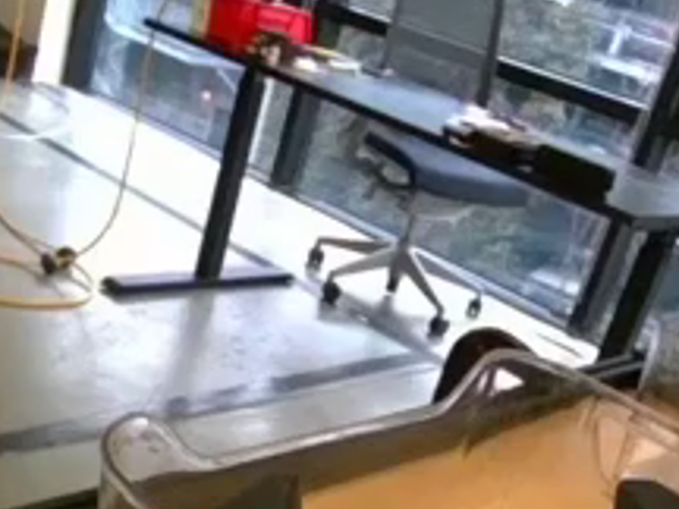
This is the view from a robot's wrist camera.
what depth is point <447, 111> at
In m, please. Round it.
About 2.63 meters

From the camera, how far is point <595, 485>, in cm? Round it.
About 61 centimeters

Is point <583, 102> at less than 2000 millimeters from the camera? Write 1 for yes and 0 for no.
0

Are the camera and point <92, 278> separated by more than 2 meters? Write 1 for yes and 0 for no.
1

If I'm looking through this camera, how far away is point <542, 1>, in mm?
About 4027 millimeters

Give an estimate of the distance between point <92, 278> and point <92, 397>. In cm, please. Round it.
About 79 centimeters

